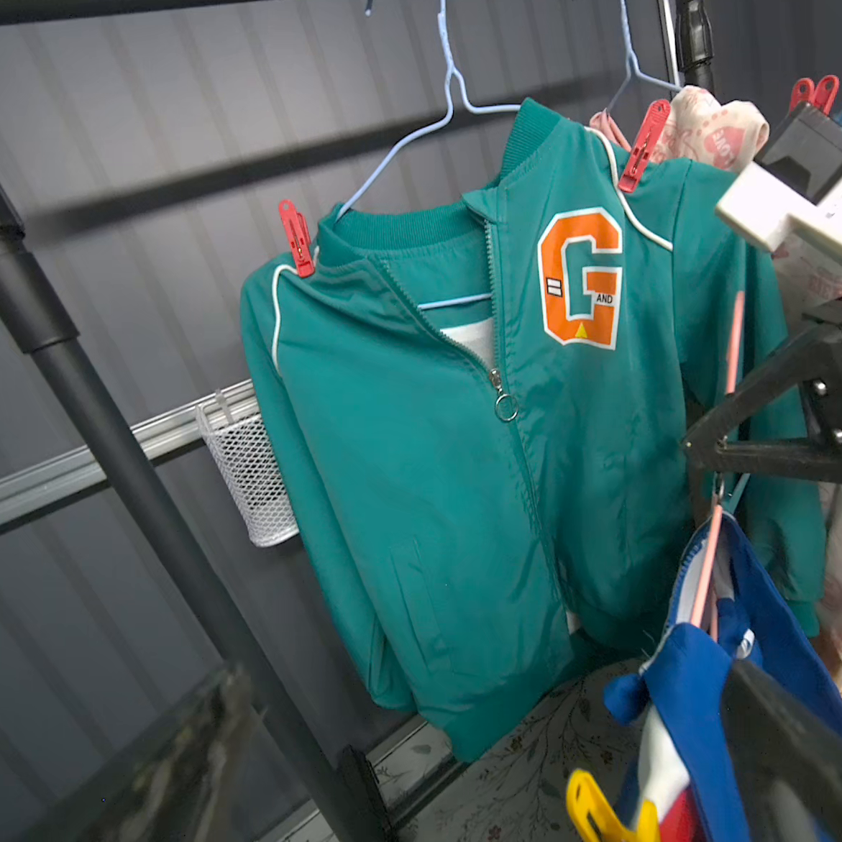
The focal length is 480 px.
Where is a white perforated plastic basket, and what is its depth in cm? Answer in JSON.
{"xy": [238, 438], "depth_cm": 39.8}
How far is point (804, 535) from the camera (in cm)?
36.3
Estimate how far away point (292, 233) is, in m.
0.365
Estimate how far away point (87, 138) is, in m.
0.416
